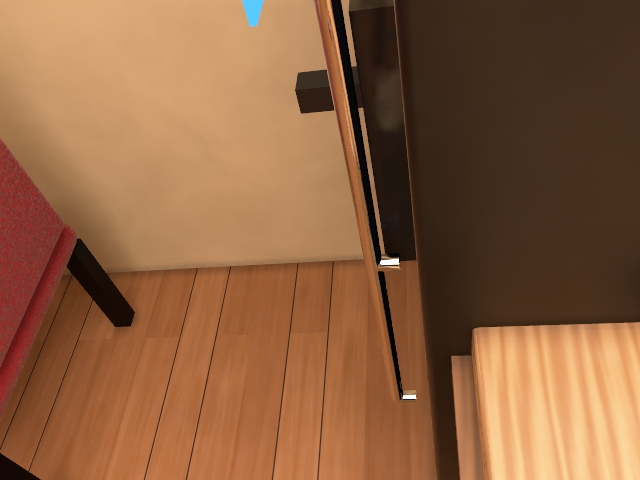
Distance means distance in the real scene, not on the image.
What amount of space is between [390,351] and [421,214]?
49.3 centimetres

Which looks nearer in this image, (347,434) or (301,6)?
(301,6)

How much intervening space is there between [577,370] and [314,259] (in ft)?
4.731

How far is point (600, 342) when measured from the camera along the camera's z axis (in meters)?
0.810

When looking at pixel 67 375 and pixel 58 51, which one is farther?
pixel 67 375

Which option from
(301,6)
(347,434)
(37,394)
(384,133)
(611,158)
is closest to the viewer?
(611,158)

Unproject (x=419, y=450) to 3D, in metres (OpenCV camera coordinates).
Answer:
(0.279, 0.590, 1.689)

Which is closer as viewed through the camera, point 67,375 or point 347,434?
point 347,434

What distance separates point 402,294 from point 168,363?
0.821 m

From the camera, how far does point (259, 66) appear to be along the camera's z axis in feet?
5.152

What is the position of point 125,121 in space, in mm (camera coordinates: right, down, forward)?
(-564, -344, 1746)

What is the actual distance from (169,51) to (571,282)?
46.91 inches

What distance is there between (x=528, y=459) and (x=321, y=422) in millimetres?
1126

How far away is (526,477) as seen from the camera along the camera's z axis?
71.7 cm

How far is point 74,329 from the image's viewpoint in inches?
86.15

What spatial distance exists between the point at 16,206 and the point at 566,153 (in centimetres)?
139.6

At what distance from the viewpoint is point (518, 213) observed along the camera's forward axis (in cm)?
67.2

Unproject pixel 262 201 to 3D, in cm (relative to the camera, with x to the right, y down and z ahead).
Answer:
(-18.8, -12.6, 196.6)

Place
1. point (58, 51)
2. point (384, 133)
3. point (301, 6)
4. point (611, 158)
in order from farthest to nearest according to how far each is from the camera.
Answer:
point (58, 51), point (301, 6), point (384, 133), point (611, 158)

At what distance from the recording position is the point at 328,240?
2096 mm

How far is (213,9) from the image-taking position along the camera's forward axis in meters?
1.455

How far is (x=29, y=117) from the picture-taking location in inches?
69.31

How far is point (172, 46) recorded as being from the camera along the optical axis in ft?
5.061
